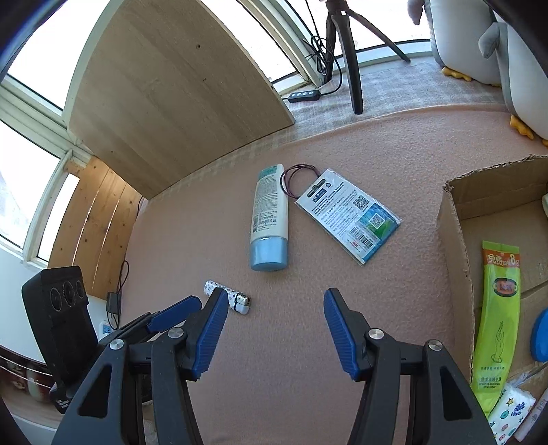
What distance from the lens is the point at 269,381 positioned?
18.8cm

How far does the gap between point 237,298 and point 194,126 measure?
330 mm

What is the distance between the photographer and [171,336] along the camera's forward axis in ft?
0.231

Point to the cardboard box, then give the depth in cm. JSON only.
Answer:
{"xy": [456, 239], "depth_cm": 9.6}

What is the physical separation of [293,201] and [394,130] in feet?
0.533

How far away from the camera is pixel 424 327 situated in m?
0.131

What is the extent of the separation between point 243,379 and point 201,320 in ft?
0.574

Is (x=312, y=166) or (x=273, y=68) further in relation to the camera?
(x=273, y=68)

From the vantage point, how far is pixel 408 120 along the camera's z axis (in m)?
0.199

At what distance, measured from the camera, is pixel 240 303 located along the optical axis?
23.5cm

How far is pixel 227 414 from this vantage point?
19.5 cm

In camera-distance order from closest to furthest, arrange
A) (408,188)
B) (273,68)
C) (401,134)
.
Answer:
(408,188)
(401,134)
(273,68)

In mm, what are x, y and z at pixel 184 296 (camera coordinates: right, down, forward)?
(-149, 97, 318)

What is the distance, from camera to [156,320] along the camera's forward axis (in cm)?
17.2

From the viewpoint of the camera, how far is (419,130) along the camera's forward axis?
0.187 meters

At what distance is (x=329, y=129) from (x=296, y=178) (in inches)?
3.75

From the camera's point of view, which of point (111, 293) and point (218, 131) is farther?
point (111, 293)

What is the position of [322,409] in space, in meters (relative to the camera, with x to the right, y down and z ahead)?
(0.045, 0.163, 0.147)
